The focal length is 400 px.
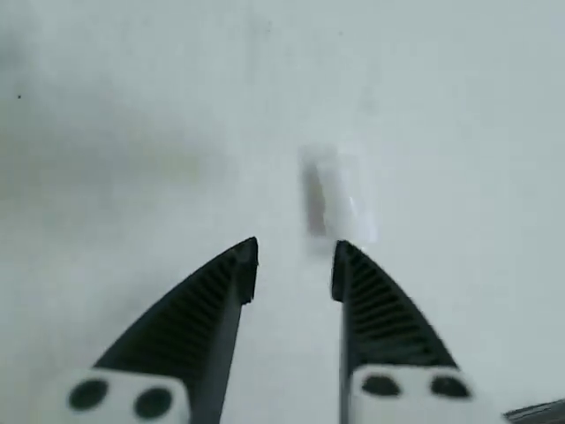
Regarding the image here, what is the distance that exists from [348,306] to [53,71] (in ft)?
0.442

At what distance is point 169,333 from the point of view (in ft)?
0.303

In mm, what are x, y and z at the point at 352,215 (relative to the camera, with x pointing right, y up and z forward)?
(30, -1, 194)

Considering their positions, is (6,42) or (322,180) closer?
(6,42)

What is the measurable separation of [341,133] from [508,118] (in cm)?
9.3

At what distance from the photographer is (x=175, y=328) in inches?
3.70

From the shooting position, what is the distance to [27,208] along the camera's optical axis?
0.508 feet

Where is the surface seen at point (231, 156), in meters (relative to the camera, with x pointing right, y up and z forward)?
(-0.026, 0.024, 0.172)

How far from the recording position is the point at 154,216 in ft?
0.553

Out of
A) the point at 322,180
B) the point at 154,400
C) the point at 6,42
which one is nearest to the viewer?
the point at 154,400

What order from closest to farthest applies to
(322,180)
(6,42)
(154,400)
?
(154,400) → (6,42) → (322,180)

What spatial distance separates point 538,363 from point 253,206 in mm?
216

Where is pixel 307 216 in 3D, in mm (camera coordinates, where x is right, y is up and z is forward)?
(8, -2, 188)

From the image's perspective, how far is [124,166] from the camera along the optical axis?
16.1cm

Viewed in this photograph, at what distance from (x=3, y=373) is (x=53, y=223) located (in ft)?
0.224

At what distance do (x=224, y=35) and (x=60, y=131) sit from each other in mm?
73

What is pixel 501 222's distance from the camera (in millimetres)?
221

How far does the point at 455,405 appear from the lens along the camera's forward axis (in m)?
0.074

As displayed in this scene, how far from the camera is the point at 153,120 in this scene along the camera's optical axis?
0.524 ft

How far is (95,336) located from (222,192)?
0.271ft

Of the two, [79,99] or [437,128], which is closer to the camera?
[79,99]

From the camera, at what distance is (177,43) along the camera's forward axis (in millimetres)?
156
